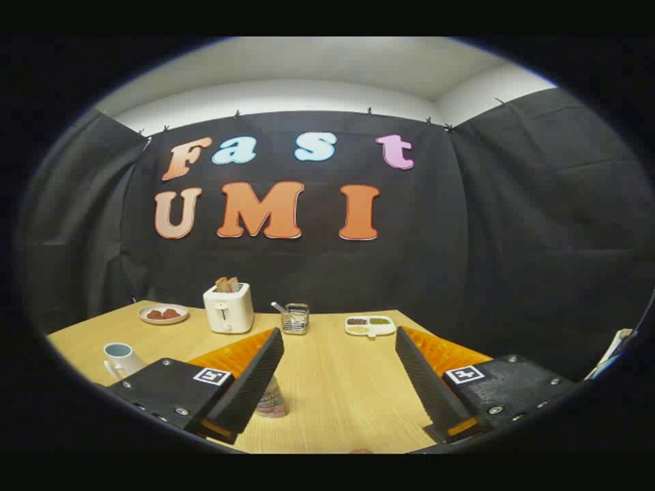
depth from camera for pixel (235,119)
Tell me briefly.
The range from the camera to pixel (235,119) is 910 millimeters.
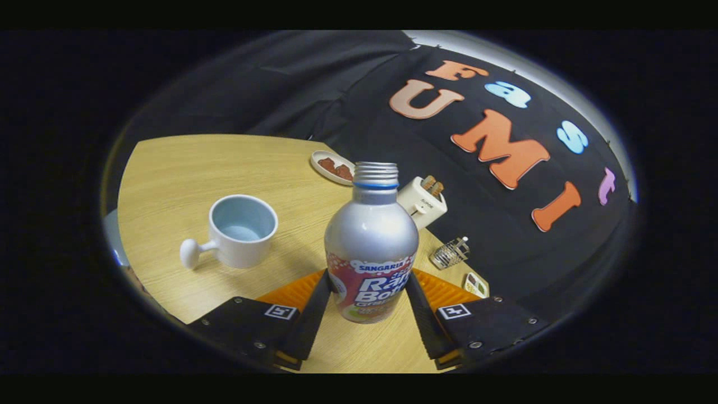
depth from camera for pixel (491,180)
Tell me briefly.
The range from the camera to pixel (491,180) is 631 millimeters.
